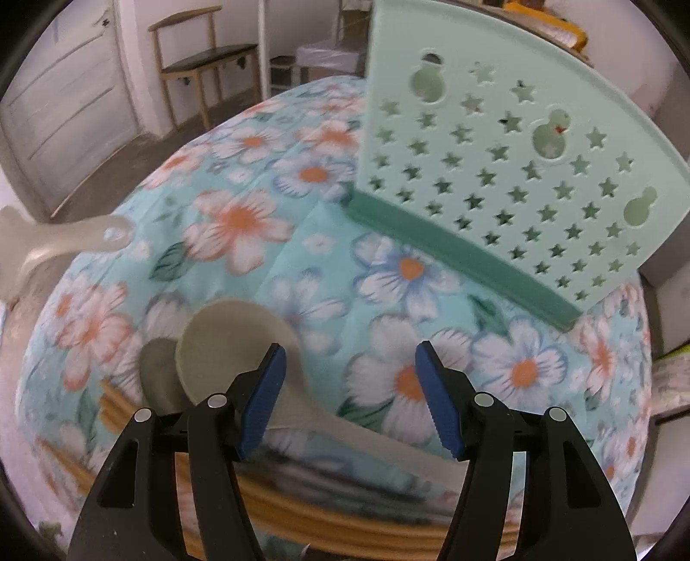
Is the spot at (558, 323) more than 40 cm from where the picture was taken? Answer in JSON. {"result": false}
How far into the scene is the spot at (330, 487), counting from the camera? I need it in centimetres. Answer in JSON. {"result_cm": 9.6}
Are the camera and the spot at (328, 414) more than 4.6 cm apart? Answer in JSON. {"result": true}
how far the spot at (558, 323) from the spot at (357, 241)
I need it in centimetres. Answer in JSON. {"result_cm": 15.9}
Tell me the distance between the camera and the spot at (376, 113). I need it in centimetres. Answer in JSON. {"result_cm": 11.9}
